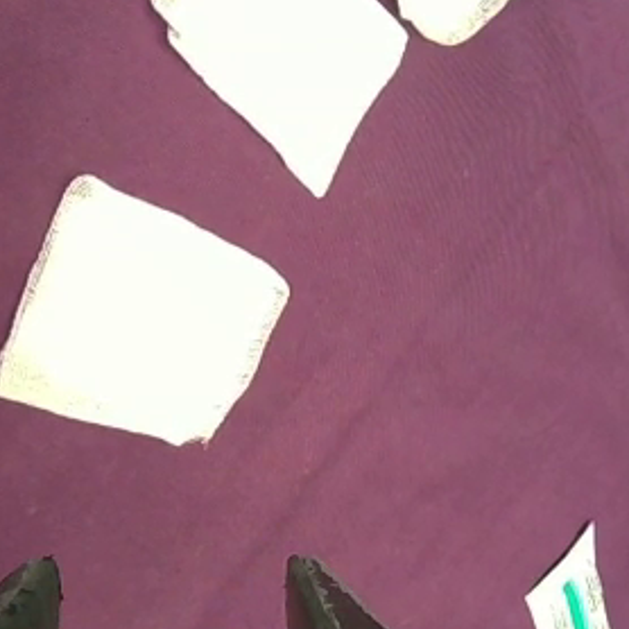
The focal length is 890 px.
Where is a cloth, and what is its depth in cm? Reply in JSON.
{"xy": [145, 322], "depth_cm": 20.9}
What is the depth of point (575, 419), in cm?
34.9
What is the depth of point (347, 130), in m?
0.233
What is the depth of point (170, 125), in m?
0.200
